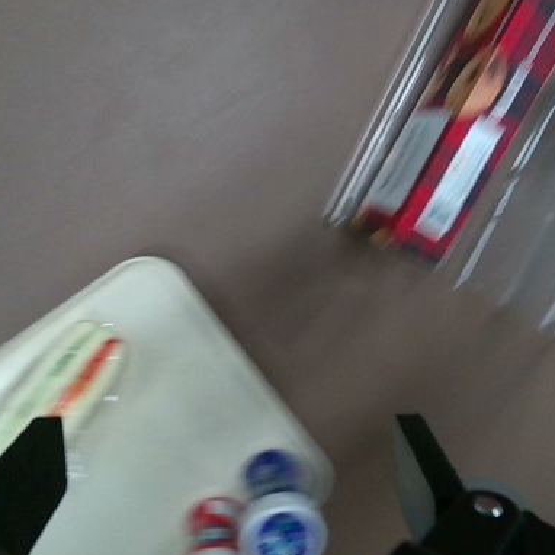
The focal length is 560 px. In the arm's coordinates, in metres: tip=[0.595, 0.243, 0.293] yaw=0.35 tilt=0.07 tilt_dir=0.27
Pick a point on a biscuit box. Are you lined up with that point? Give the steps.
Biscuit box: at (475, 118)
Where the gripper would land: (233, 245)
Offset right in the picture ≈ 0.149 m
Offset up in the picture ≈ 0.090 m
Picture right, in the arm's axes = (cos(yaw), sin(yaw)) = (cos(0.35), sin(0.35)) = (0.939, 0.343)
Picture up, in the arm's axes = (-sin(yaw), cos(yaw)) = (-0.343, 0.939)
Move = offset right × picture right + offset up × picture up = 0.149 × (0.939, 0.343) + 0.090 × (-0.343, 0.939) = (0.109, 0.136) m
New position = tip + move = (0.595, 0.243) + (0.109, 0.136) = (0.704, 0.379) m
Distance to move = √(0.109² + 0.136²) = 0.174 m
Lined up (within 0.02 m)? 0.174 ≥ 0.02, so no
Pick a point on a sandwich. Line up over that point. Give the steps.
Sandwich: at (53, 387)
Where the gripper would land: (233, 245)
Offset right in the picture ≈ -0.147 m
Offset up in the picture ≈ -0.109 m
Picture right, in the arm's axes = (cos(yaw), sin(yaw)) = (cos(0.35), sin(0.35)) = (0.939, 0.343)
Picture up, in the arm's axes = (-sin(yaw), cos(yaw)) = (-0.343, 0.939)
Move = offset right × picture right + offset up × picture up = -0.147 × (0.939, 0.343) + (-0.109) × (-0.343, 0.939) = (-0.101, -0.153) m
New position = tip + move = (0.595, 0.243) + (-0.101, -0.153) = (0.494, 0.090) m
Distance to move = √((-0.101)² + (-0.153)²) = 0.183 m
Already lined up (within 0.02 m)? 0.183 ≥ 0.02, so no
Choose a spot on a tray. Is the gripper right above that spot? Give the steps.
Tray: at (192, 371)
Where the gripper would land: (233, 245)
Offset right in the picture ≈ -0.036 m
Offset up in the picture ≈ -0.103 m
Picture right, in the arm's axes = (cos(yaw), sin(yaw)) = (cos(0.35), sin(0.35)) = (0.939, 0.343)
Picture up, in the arm's axes = (-sin(yaw), cos(yaw)) = (-0.343, 0.939)
Move = offset right × picture right + offset up × picture up = -0.036 × (0.939, 0.343) + (-0.103) × (-0.343, 0.939) = (0.002, -0.109) m
New position = tip + move = (0.595, 0.243) + (0.002, -0.109) = (0.597, 0.134) m
Distance to move = √(0.002² + (-0.109)²) = 0.109 m
Lined up (within 0.02 m)? 0.109 ≥ 0.02, so no
